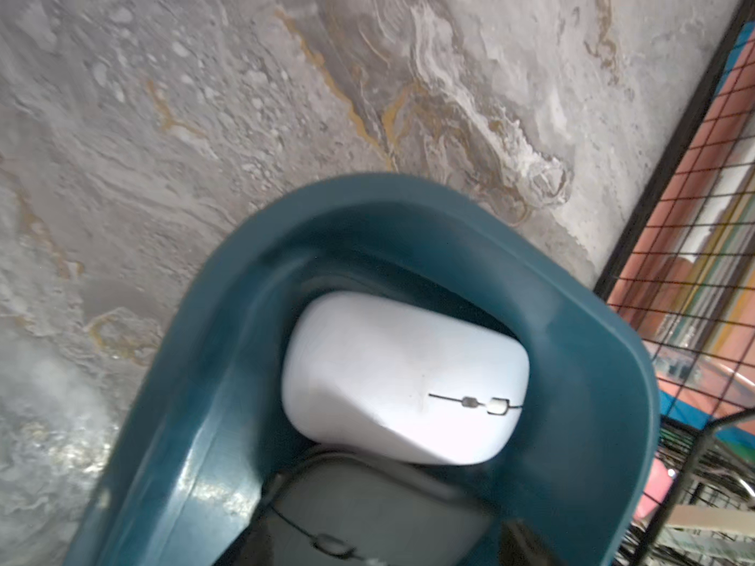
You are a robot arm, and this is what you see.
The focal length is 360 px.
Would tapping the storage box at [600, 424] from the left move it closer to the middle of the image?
no

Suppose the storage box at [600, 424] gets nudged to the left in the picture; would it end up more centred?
yes

